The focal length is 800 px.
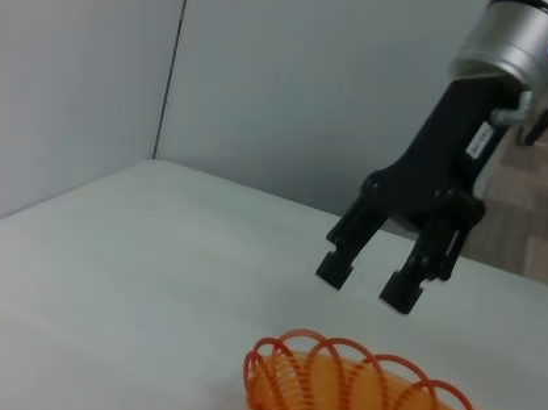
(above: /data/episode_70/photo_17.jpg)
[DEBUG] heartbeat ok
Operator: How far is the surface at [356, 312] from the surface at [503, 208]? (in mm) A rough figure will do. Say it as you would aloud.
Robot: Two thousand two hundred forty-three millimetres
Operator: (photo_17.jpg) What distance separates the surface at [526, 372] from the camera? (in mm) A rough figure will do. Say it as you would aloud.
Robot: Six hundred twenty-seven millimetres
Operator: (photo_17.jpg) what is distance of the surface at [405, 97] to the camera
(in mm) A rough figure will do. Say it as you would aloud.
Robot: Eight hundred fifty-seven millimetres
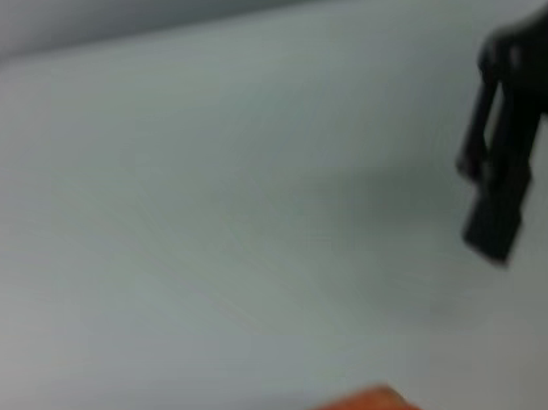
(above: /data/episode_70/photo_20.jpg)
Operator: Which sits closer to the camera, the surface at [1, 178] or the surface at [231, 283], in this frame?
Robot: The surface at [231, 283]
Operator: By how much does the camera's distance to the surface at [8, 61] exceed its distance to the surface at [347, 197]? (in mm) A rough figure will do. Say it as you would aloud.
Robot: Two hundred one millimetres
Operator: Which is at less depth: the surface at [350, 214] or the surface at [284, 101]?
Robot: The surface at [350, 214]
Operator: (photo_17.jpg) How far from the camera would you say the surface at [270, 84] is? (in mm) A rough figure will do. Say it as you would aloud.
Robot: Eight hundred eighty-nine millimetres
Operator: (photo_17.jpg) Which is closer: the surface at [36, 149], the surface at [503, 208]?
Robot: The surface at [36, 149]
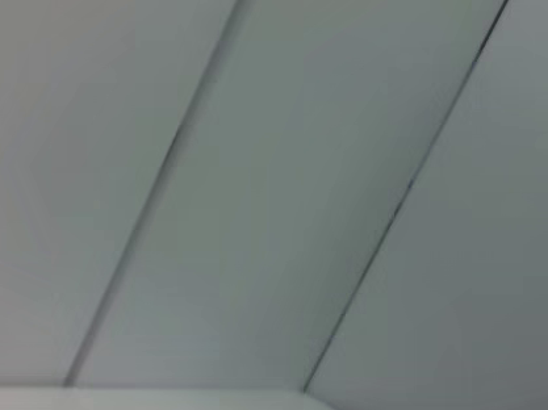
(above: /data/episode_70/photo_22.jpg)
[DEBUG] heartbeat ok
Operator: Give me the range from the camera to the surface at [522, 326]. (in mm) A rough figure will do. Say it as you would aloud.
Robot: Eight hundred eighty millimetres
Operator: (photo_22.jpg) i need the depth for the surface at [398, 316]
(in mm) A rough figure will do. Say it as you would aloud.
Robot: Nine hundred forty-one millimetres
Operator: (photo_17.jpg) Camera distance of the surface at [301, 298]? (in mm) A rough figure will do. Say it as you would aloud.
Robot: Six hundred fifty-three millimetres
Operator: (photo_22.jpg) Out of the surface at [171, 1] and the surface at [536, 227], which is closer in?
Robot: The surface at [171, 1]
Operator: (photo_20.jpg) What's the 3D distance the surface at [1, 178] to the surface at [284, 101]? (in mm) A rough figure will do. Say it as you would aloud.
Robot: Two hundred eight millimetres
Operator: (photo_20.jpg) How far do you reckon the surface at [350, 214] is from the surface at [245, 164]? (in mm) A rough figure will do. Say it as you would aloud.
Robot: Eighty-seven millimetres
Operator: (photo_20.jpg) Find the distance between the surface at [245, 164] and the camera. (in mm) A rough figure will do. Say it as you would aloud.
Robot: Five hundred nineteen millimetres
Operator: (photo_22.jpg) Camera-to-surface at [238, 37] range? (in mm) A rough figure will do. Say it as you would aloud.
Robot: Five hundred ninety-four millimetres
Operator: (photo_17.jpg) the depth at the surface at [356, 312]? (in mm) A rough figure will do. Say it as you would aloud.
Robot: Six hundred fifty-six millimetres
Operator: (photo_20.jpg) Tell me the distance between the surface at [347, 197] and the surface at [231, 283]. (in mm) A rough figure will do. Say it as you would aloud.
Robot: Eighty-eight millimetres
